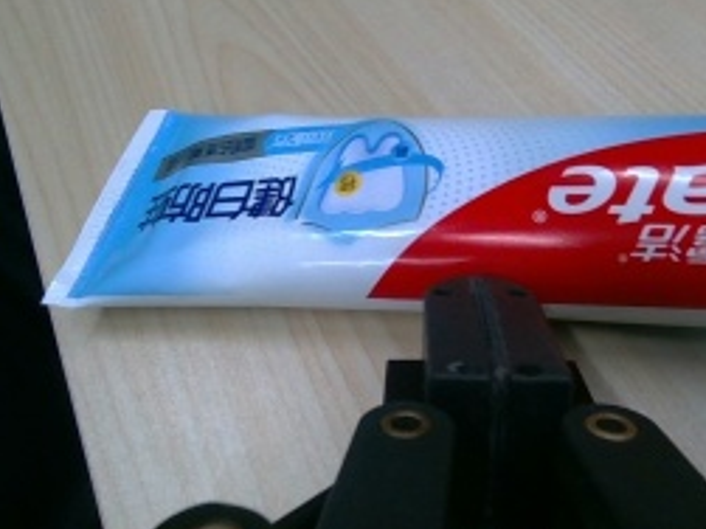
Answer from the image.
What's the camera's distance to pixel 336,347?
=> Around 13.0 cm.
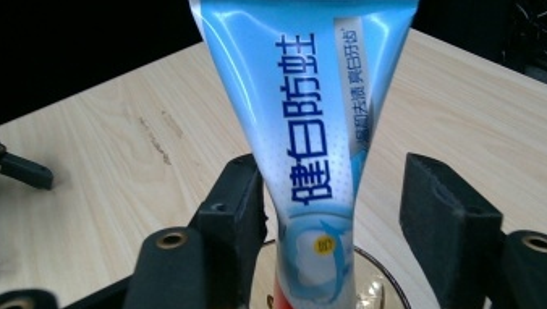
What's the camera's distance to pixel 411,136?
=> Around 30.6 cm.
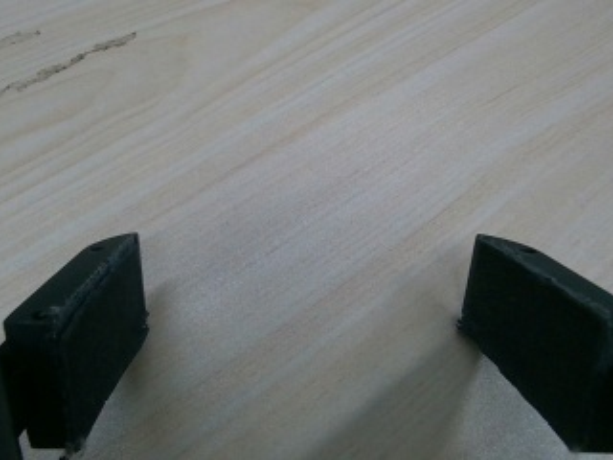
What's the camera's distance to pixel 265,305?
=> Around 10.6 cm.
